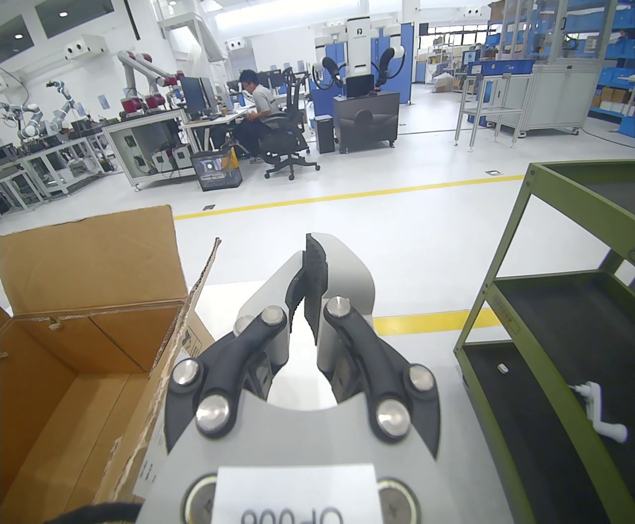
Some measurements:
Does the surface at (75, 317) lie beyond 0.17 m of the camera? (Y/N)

Y

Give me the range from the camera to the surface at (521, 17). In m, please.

About 2.89 m.

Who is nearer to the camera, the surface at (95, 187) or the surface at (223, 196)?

The surface at (223, 196), by the look of it.

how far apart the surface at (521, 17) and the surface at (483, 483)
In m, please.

Looks like 5.35 m.

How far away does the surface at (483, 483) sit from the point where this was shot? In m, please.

About 0.62 m.

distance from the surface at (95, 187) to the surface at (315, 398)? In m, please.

It's about 4.97 m.

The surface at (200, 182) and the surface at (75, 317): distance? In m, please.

The distance is about 2.85 m.

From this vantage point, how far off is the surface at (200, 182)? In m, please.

2.82 m.

